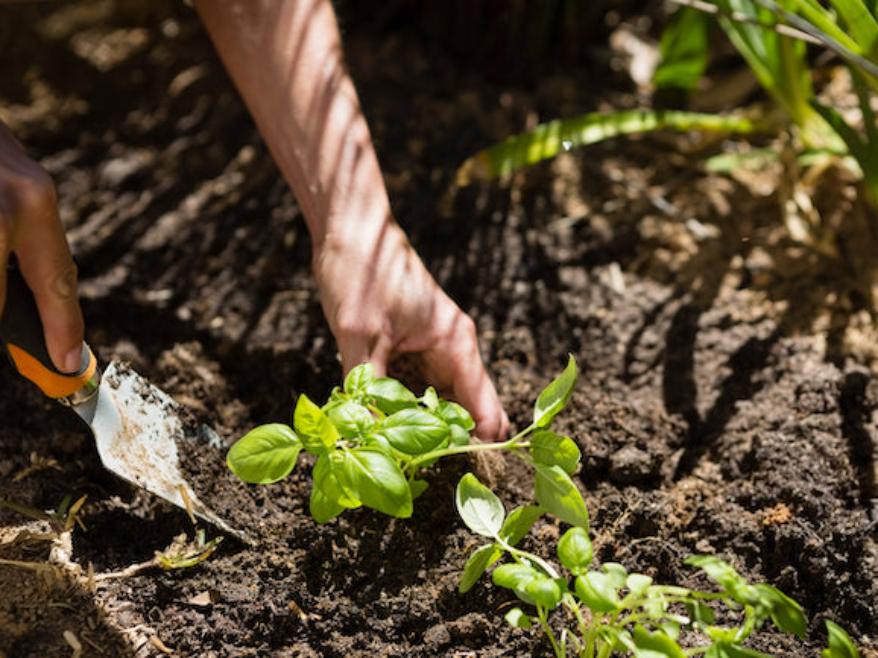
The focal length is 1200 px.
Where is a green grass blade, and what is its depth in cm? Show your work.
Location: (593, 134)
Edge pixels: (462, 164), (766, 122)
Span in the image = √((766 - 462)² + (164 - 122)²) = 307 px
Actual span ≈ 21.2 cm
Distance = focal length × actual span / span in the image = 1200 × 21.2 / 307 = 82.9 cm
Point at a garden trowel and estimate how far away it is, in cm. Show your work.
Location: (113, 408)
Edge pixels: (6, 307), (246, 538)
Span in the image = √((246 - 6)² + (538 - 307)²) = 333 px
Actual span ≈ 17.9 cm
Distance = focal length × actual span / span in the image = 1200 × 17.9 / 333 = 64.5 cm
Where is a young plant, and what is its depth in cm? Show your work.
Location: (403, 446)
Edge pixels: (230, 449), (579, 452)
Span in the image = √((579 - 230)² + (452 - 449)²) = 349 px
Actual span ≈ 16.9 cm
Distance = focal length × actual span / span in the image = 1200 × 16.9 / 349 = 58.1 cm
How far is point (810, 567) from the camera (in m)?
0.647
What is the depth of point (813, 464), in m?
0.683
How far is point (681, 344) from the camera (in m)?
0.768
